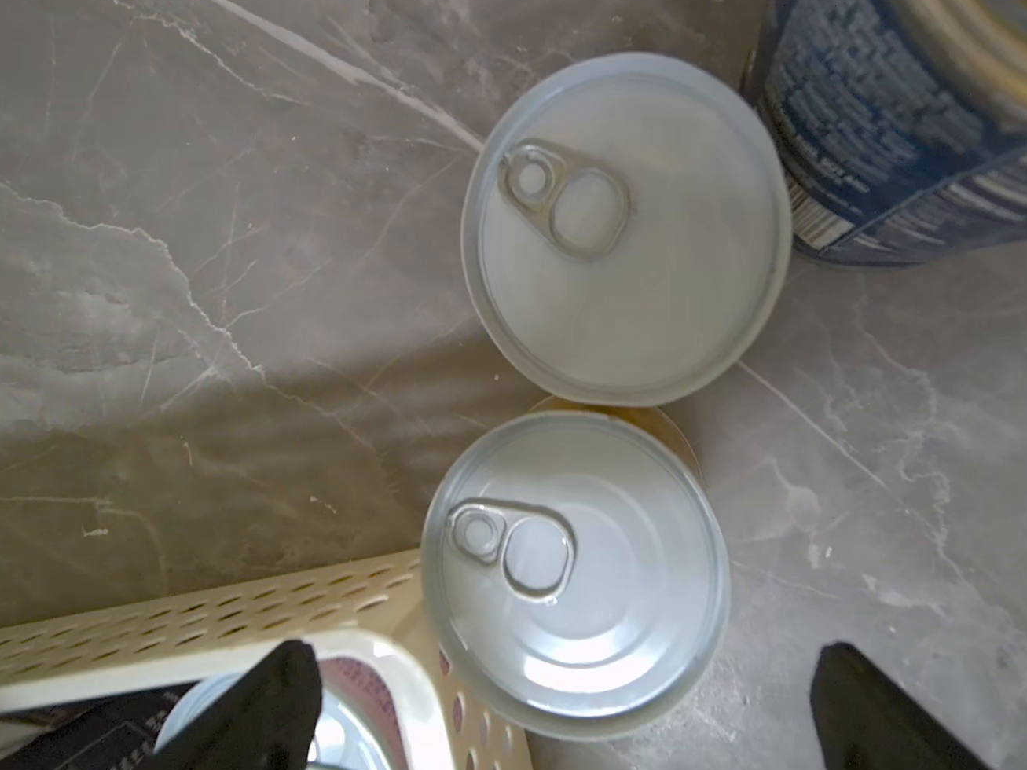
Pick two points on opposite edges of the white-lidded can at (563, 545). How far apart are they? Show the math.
True span: about 7.6 cm
Edge pixels: (512, 421), (639, 727)
Span in the image = sqrt((639 - 512)^2 + (727 - 421)^2) = 331 px
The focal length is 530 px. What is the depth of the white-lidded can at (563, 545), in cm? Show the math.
Depth = focal length * true span / span in the image = 530 * 7.6 / 331 = 12.2 cm
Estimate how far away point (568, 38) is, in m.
0.185
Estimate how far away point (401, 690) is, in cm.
11.4
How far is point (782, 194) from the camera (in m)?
0.117
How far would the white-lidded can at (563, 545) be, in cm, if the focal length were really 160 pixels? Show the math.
Depth = focal length * true span / span in the image = 160 * 7.6 / 331 = 3.7 cm
